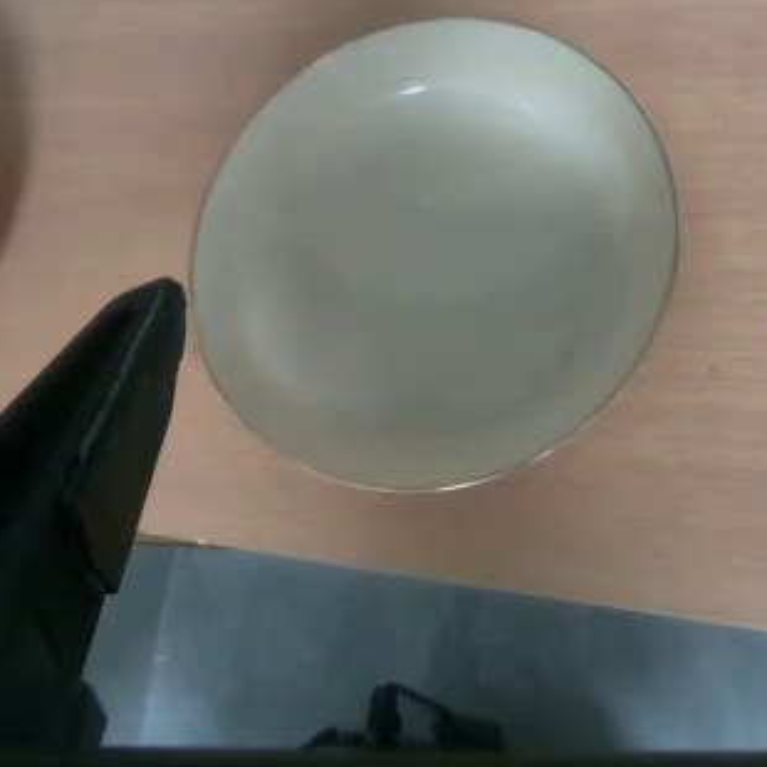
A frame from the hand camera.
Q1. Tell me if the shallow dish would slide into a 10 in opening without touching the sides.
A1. Yes

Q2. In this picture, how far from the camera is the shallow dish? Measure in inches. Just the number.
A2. 9.6

